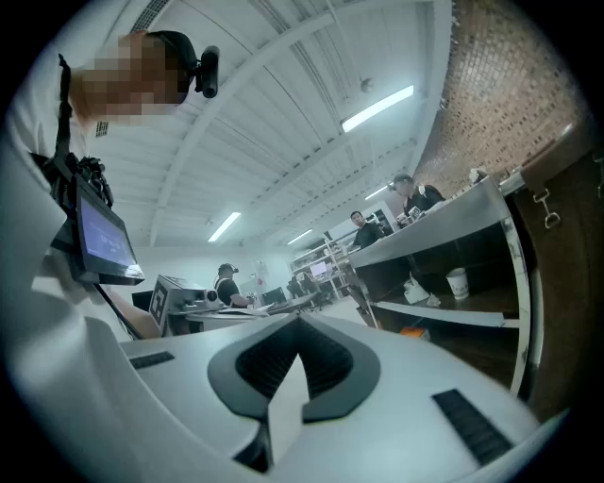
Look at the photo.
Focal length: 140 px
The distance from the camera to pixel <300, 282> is 431 cm.
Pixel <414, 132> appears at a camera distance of 214 cm.
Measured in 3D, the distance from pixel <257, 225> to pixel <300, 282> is 215 cm.
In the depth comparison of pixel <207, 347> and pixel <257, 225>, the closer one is pixel <207, 347>.
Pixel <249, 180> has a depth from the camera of 224 cm.
